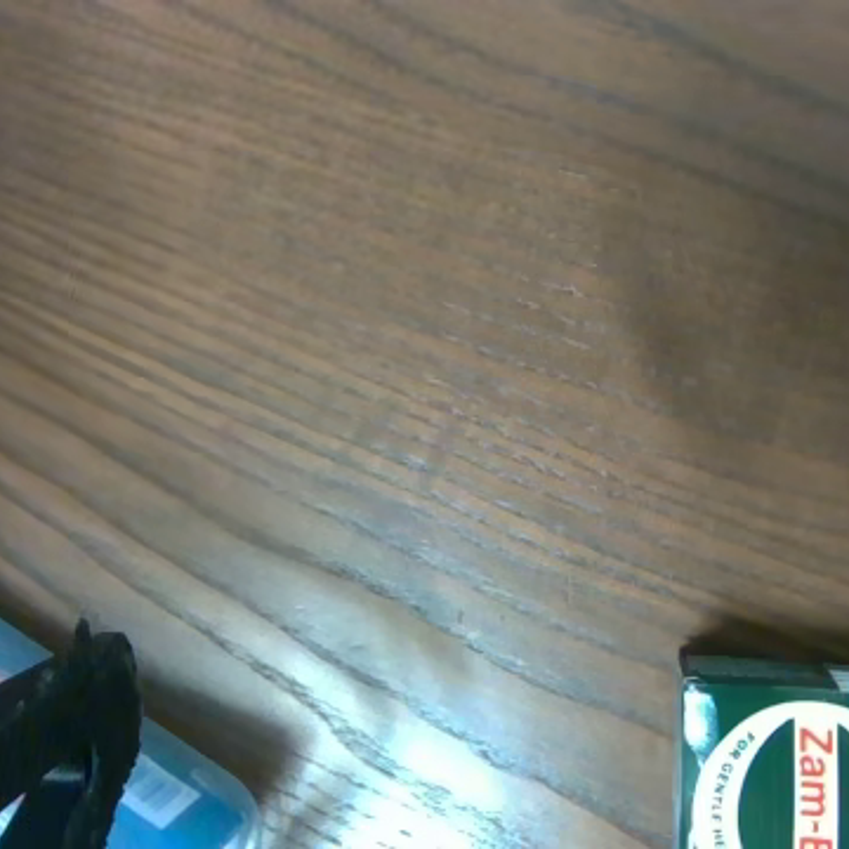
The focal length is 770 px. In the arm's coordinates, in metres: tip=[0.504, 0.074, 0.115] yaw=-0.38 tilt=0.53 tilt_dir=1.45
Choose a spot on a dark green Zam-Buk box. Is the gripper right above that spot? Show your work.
Dark green Zam-Buk box: pixel (791, 779)
Where the gripper would land: (579, 578)
Gap right in the image ≈ 0.053 m
Gap up in the image ≈ -0.043 m
Image right, in the arm's axes = (cos(yaw), sin(yaw)) = (cos(-0.38), sin(-0.38)) = (0.929, -0.371)
Image up, in the arm's axes = (-sin(yaw), cos(yaw)) = (0.371, 0.929)
Move = gap right × image right + gap up × image up = 0.053 × (0.929, -0.371) + (-0.043) × (0.371, 0.929) = (0.033, -0.060) m
Goal = tip + move = (0.504, 0.074) + (0.033, -0.060) = (0.537, 0.014) m
Distance to move = √(0.033² + (-0.060)²) = 0.068 m
Lined up (within 0.02 m)? 0.068 ≥ 0.02, so no
